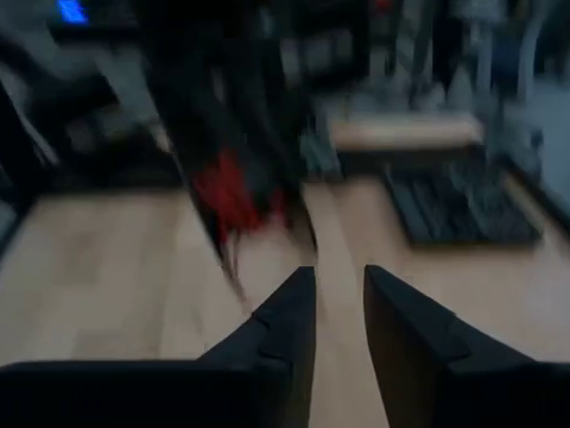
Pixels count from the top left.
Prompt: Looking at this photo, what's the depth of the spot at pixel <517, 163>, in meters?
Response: 0.600

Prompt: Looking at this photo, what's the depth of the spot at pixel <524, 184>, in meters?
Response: 0.578

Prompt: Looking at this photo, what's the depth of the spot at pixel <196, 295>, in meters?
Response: 0.433

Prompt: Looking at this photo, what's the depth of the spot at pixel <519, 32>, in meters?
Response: 1.705

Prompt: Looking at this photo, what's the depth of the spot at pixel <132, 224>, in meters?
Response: 0.522

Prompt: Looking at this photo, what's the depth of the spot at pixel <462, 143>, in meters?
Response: 0.652

